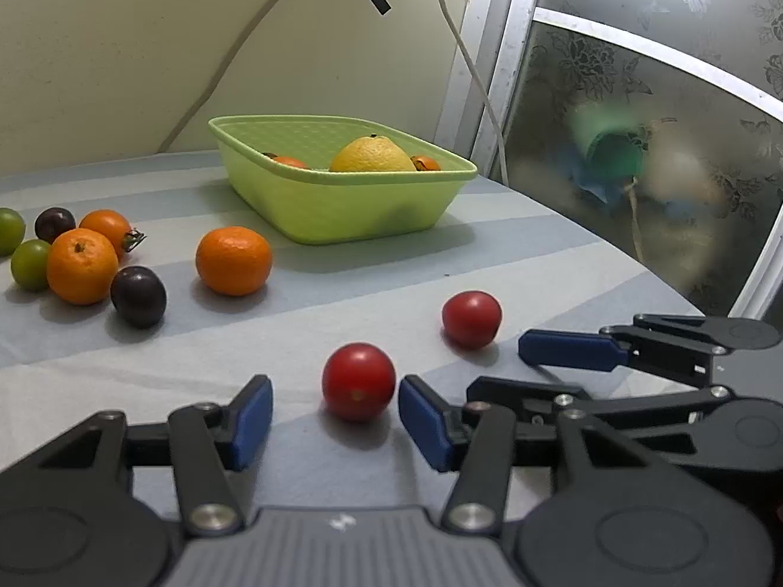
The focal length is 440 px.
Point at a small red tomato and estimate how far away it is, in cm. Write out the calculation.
Location: (359, 377)
Edge pixels: (359, 342), (359, 421)
Size in pixels = 421 - 342 = 79 px
Real size ≈ 2.9 cm
Distance = focal length * real size / size in pixels = 440 * 2.9 / 79 = 16.2 cm
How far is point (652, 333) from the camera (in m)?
0.168
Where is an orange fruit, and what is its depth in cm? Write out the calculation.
Location: (235, 258)
Edge pixels: (195, 261), (272, 261)
Size in pixels = 272 - 195 = 77 px
Real size ≈ 3.7 cm
Distance = focal length * real size / size in pixels = 440 * 3.7 / 77 = 21.1 cm
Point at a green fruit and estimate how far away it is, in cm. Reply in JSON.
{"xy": [2, 228], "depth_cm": 19.8}
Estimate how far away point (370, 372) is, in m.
0.152
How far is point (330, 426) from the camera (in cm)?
15.9
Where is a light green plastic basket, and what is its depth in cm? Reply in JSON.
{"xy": [313, 207], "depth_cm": 25.5}
